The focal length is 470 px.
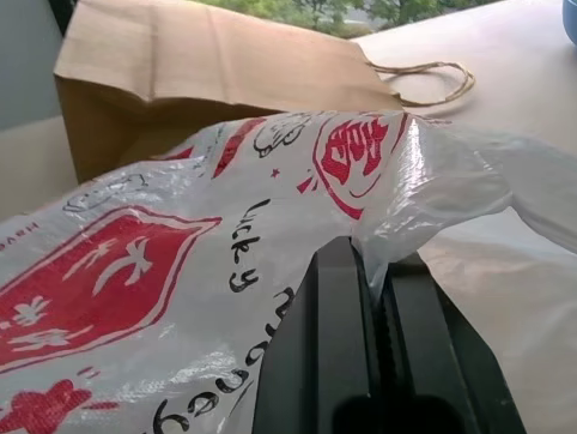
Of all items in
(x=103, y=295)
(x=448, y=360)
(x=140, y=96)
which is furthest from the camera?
(x=140, y=96)

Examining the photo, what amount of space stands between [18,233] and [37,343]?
0.235 ft

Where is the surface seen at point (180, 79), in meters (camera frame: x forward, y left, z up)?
(0.295, 0.067, 0.085)

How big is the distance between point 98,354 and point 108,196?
0.097m

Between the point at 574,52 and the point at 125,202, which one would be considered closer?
the point at 125,202

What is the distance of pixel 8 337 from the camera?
16.1 cm

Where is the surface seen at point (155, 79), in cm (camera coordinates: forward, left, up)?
(28.6, 8.0, 8.2)

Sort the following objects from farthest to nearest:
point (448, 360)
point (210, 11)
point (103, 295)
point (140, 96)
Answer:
point (210, 11)
point (140, 96)
point (103, 295)
point (448, 360)

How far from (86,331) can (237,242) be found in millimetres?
57

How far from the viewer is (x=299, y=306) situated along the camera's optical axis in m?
0.072

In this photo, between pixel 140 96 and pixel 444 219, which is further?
pixel 140 96

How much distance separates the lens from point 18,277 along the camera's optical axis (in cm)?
18.8

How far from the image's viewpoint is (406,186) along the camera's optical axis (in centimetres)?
8.5

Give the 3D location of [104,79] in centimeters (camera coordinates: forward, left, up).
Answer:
(26.4, 10.1, 7.6)

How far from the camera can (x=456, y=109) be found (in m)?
0.374

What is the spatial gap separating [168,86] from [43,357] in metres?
0.181

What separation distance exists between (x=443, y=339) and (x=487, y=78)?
1.321ft

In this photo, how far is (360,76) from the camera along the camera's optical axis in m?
0.389

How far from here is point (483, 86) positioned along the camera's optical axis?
39.8 cm

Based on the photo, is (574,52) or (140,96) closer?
(140,96)

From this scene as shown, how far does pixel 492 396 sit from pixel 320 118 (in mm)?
124

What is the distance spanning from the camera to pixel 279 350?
0.066m

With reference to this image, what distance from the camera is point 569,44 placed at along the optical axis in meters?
0.457
